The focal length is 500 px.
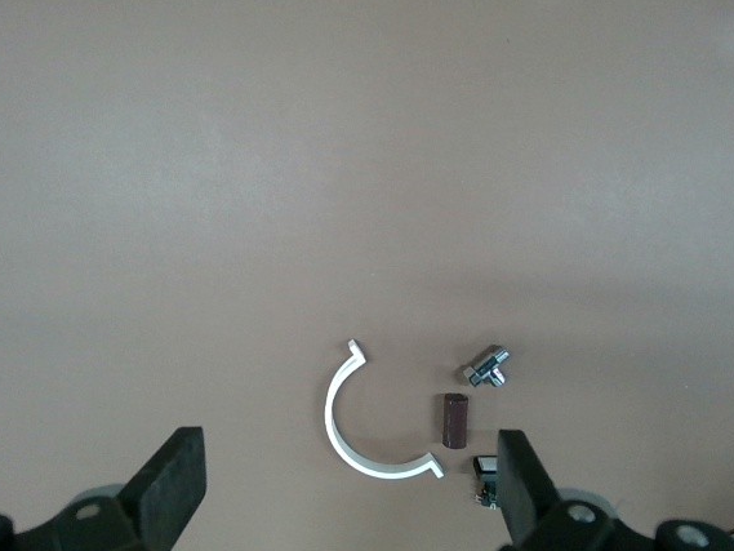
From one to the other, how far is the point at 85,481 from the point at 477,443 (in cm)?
48.8

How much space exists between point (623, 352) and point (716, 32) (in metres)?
0.403

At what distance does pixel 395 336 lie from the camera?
2.008 ft

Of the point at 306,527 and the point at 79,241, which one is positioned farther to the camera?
the point at 306,527

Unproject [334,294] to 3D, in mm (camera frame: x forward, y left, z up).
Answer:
(605, 38, -23)

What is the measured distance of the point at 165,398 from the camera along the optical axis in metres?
0.615

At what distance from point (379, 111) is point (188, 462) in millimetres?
508

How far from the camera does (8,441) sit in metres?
0.616

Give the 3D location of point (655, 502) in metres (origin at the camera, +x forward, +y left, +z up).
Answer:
(0.643, -0.379, -0.298)

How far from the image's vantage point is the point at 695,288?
2.012ft

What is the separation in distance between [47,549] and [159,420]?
1.842 feet

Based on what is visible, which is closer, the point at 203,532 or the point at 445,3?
the point at 445,3

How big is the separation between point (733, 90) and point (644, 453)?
0.466 m

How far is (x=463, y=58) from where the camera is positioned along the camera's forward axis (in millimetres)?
578

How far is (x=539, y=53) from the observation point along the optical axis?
0.579m

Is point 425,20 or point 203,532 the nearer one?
point 425,20

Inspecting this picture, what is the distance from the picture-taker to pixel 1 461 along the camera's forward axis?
0.619 m

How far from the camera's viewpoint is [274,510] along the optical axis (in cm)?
63.2

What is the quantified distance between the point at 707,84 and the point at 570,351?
1.197 feet

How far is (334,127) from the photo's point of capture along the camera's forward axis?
1.915ft

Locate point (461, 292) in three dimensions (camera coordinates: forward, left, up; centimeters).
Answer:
(60.8, -11.5, -2.0)
